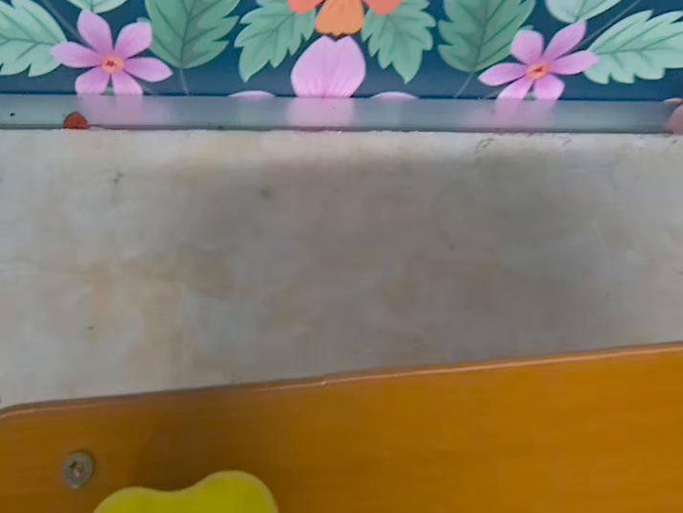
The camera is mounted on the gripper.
Q1. Can you tell me whether the spot at (31, 473) or the spot at (463, 387) is closer to the camera?
A1. the spot at (31, 473)

Q2. camera to the spot at (217, 497) distance pls
In millimetres, please.
A2. 121 mm

Q3. Please identify which of the spot at (277, 0) and the spot at (556, 57) is nearest the camera.
A3. the spot at (277, 0)

Q4. What is the depth value of the spot at (453, 418) (millimetres)?
A4. 158 mm

Q5. Find the depth of the spot at (15, 130). In millimetres, please.
A5. 335 mm

